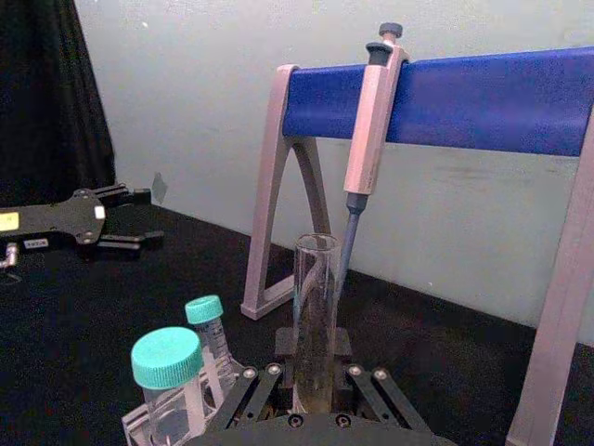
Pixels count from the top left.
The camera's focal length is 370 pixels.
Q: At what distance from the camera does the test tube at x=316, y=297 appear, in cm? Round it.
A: Approx. 13 centimeters.
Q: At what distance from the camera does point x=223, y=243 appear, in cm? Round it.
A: Approx. 62 centimeters.
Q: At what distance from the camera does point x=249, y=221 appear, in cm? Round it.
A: Approx. 65 centimeters.
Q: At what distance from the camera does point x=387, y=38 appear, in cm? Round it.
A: Approx. 28 centimeters.
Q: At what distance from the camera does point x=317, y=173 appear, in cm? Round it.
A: Approx. 44 centimeters.
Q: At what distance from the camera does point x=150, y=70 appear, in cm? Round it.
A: Approx. 72 centimeters.
